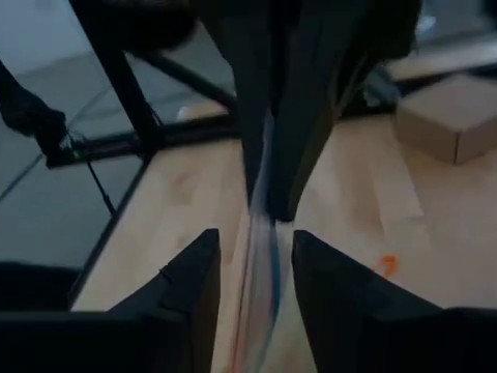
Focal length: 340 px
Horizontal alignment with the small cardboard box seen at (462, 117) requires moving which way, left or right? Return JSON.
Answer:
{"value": "right"}
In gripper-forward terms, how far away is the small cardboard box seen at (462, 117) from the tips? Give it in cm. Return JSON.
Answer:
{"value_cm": 30.3}
